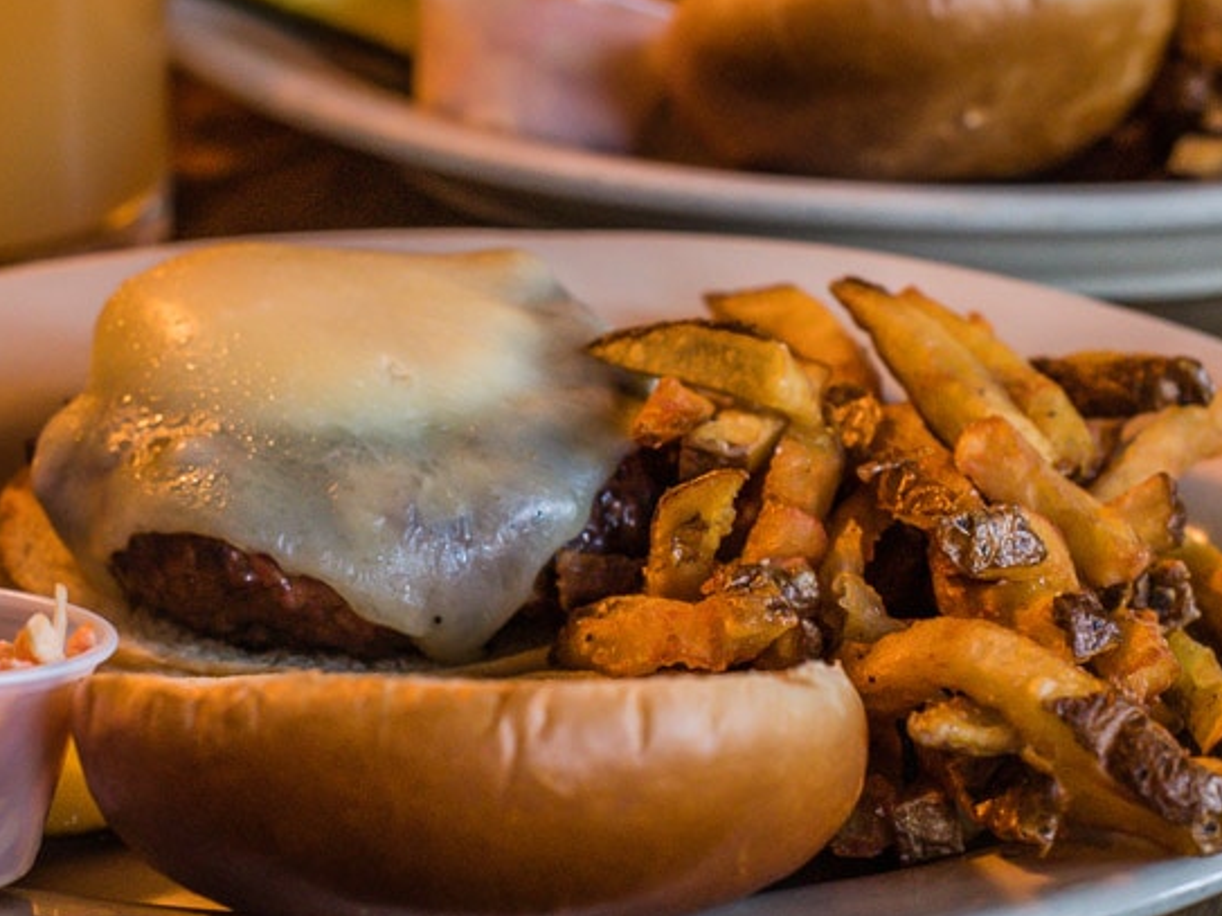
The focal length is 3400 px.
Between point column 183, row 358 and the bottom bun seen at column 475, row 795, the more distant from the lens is point column 183, row 358.
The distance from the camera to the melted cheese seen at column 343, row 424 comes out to 53.5 cm.
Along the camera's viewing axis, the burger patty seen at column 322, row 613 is 53.2 cm out.
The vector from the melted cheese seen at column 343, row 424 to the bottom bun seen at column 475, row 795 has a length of 11.0 cm.
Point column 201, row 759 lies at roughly 44.7 cm from the camera.
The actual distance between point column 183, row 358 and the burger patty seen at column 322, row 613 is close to 5.0 cm.
